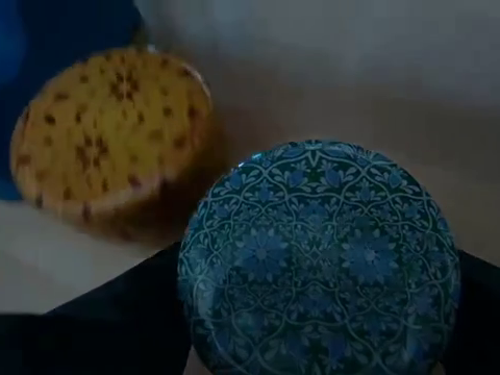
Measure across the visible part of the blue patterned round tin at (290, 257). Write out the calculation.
Real size ≈ 5.9 cm
Edge pixels: (179, 257), (457, 257)
Size in pixels = 457 − 179 = 278 px
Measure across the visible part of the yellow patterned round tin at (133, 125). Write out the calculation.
Real size ≈ 5.8 cm
Edge pixels: (69, 222), (178, 59)
Size in pixels = √((178 − 69)² + (222 − 59)²) = 196 px
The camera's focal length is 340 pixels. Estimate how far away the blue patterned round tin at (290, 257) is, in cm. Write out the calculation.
Depth = focal length × real size ÷ size in pixels = 340 × 5.9 ÷ 278 = 7.2 cm
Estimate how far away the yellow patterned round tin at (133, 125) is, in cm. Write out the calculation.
Depth = focal length × real size ÷ size in pixels = 340 × 5.8 ÷ 196 = 10.1 cm
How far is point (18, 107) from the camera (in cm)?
12.0
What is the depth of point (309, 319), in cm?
6.8
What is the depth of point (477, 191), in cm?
12.3
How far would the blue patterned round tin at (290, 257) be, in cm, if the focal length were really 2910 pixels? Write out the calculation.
Depth = focal length × real size ÷ size in pixels = 2910 × 5.9 ÷ 278 = 61.8 cm
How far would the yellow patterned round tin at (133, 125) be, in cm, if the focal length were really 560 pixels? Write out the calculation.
Depth = focal length × real size ÷ size in pixels = 560 × 5.8 ÷ 196 = 16.6 cm
